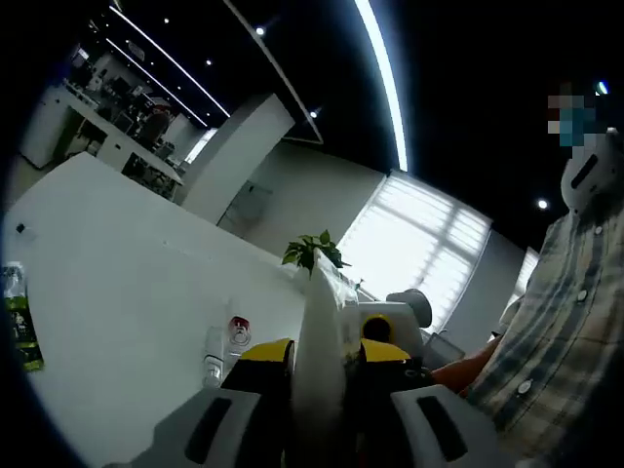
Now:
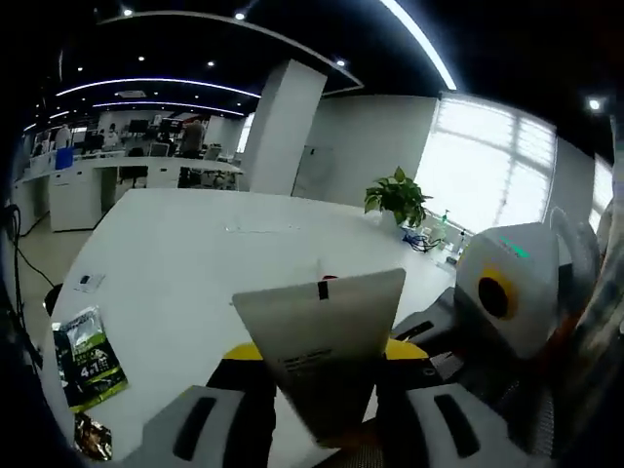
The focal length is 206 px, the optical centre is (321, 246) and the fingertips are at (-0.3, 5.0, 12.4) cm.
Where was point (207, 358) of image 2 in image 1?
[114, 367]
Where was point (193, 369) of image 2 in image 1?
[102, 374]
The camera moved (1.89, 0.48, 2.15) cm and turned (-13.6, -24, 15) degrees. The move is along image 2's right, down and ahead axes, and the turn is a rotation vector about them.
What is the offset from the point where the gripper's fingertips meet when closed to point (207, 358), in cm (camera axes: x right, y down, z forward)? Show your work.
Same point in image 1: (114, 367)
Lens distortion: too large to triangulate
Estimated depth ≈ 19.9 cm
Right of the camera ≈ -14.2 cm
Down from the camera ≈ 13.9 cm
Offset = (right, down, depth) - fingertips = (-14.2, 13.9, 19.9) - (-0.3, 5.0, 12.4) = (-13.9, 8.9, 7.5) cm
Would closing now pinch that exact spot? no
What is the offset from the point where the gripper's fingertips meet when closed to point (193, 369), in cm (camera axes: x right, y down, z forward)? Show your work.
Same point in image 1: (102, 374)
Lens distortion: too large to triangulate
Estimated depth ≈ 17.7 cm
Right of the camera ≈ -15.2 cm
Down from the camera ≈ 14.5 cm
Offset = (right, down, depth) - fingertips = (-15.2, 14.5, 17.7) - (-0.3, 5.0, 12.4) = (-14.9, 9.5, 5.3) cm
Would closing now pinch that exact spot? no
